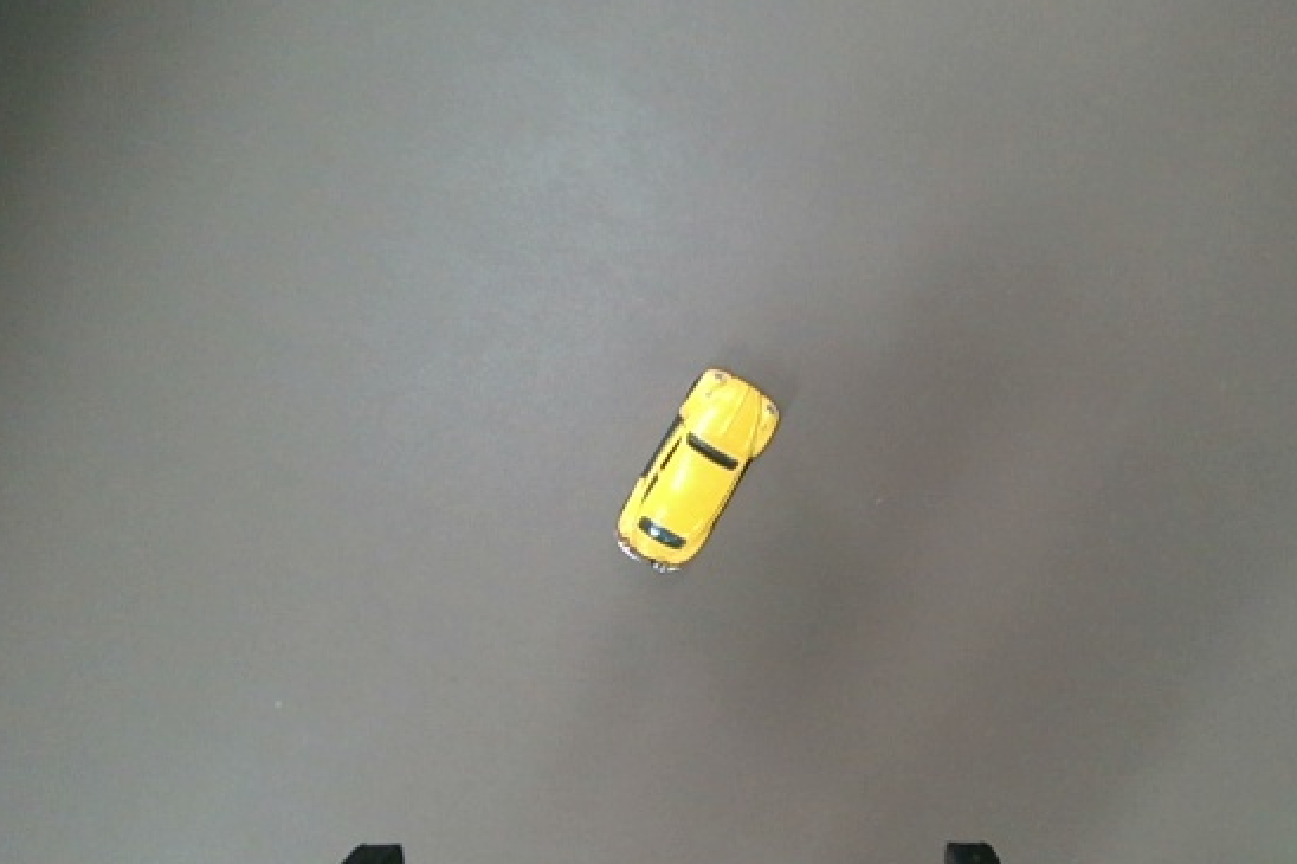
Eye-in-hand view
Would you mind estimating how wide the yellow beetle car is in inches? Use a full sentence.
From the image, the width of the yellow beetle car is estimated at 1.7 in.
Give me the longest visible dimension of the yellow beetle car. Answer in inches. Use a full sentence.
The maximum extent of the yellow beetle car is roughly 4.4 in.
depth of the yellow beetle car
Answer in inches. Use a full sentence.
The camera is separated from the yellow beetle car by 18.1 in.
